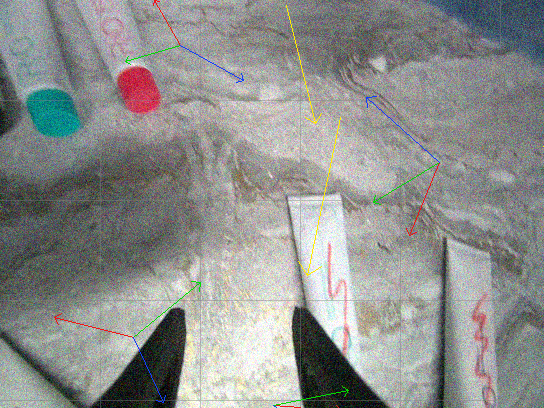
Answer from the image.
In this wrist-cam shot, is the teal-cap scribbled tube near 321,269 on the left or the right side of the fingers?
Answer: Right
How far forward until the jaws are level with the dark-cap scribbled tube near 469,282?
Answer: 9.1 centimeters
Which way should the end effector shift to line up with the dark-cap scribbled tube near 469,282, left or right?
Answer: Right
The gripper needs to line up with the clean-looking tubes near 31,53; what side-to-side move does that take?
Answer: Left: 14.9 centimeters
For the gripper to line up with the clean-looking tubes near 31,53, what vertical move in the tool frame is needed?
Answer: Up: 10.0 centimeters
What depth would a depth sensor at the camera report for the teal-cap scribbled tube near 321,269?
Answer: 18.2 centimeters
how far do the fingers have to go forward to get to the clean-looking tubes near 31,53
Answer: 12.4 centimeters
